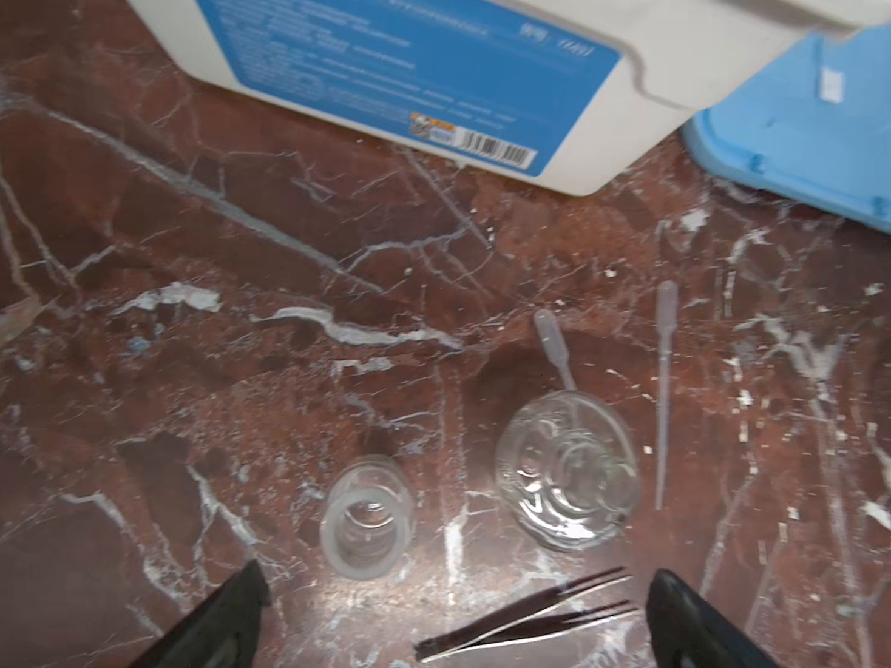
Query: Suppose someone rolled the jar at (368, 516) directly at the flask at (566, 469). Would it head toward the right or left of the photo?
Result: right
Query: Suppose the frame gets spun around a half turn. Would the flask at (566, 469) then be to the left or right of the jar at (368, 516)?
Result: left
